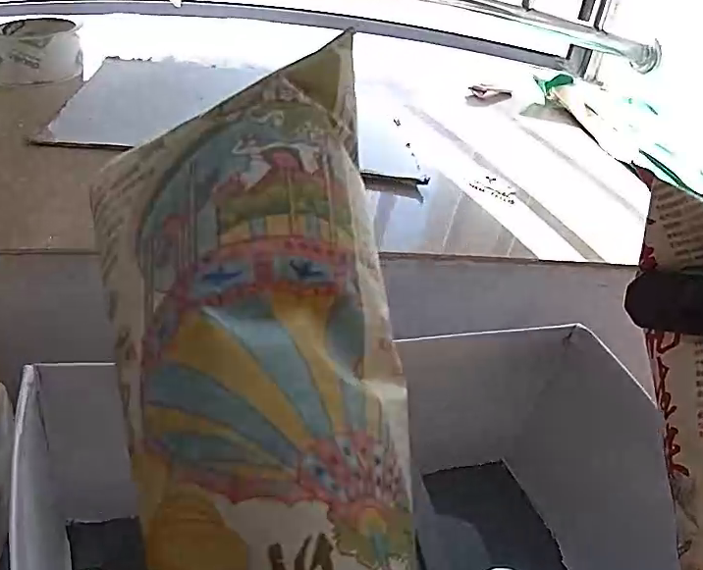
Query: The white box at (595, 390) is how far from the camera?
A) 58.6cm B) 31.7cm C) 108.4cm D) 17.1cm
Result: B
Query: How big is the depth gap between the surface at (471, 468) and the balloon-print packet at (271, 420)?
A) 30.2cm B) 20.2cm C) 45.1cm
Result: A
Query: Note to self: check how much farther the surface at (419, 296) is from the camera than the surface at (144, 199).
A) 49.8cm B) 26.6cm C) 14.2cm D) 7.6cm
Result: B
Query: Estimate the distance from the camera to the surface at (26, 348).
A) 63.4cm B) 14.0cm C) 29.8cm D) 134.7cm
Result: C
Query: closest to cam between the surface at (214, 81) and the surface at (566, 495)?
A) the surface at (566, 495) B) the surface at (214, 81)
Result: A
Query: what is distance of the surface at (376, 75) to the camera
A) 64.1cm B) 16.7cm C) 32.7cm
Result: A
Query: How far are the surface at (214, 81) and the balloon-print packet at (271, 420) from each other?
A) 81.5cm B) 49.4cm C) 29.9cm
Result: B
